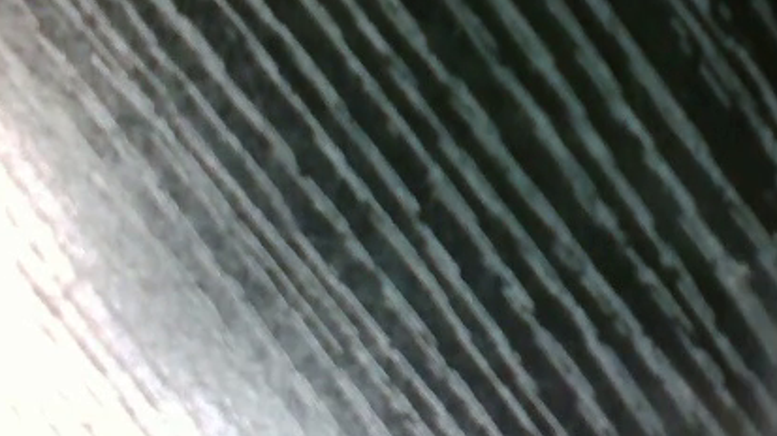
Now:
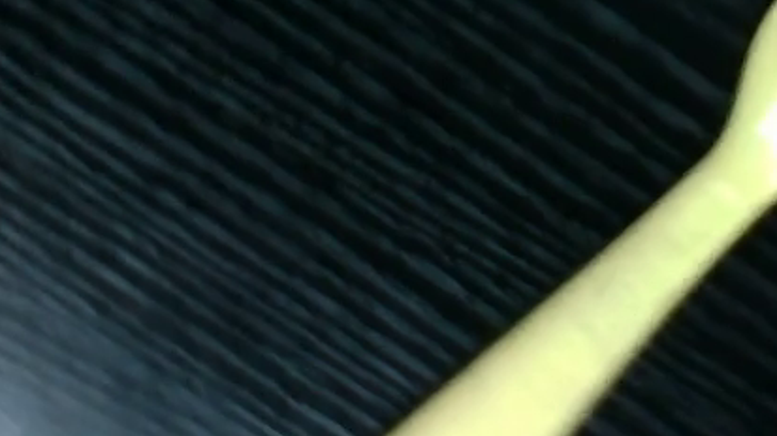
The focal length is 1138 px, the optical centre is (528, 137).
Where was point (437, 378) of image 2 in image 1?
out of view
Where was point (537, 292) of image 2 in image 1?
out of view
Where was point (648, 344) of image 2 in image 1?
out of view
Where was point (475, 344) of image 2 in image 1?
out of view
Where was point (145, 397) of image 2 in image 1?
out of view
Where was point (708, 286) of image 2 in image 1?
out of view
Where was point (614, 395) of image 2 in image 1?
out of view
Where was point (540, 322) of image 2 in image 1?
out of view
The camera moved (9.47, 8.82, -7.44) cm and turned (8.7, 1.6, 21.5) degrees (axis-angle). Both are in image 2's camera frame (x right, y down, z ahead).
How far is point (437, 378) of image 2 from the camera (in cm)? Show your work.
Match in image 1: out of view, so can't triangulate
Depth by eye ≈ 20.2 cm
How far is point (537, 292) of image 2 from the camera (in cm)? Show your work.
Match in image 1: out of view, so can't triangulate
Depth by eye ≈ 20.0 cm
